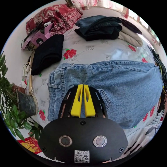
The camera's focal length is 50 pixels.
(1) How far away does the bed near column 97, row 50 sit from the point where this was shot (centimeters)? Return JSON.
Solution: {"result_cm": 21.2}
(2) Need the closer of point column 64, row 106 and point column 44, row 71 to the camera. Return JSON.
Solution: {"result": "point column 64, row 106"}
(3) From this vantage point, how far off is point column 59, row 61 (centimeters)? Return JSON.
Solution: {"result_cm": 23.4}
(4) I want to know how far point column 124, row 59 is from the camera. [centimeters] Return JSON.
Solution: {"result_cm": 18.3}
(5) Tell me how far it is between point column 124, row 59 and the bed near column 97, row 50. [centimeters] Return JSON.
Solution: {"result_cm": 15.4}
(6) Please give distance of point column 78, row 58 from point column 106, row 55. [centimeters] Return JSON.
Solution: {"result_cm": 14.3}
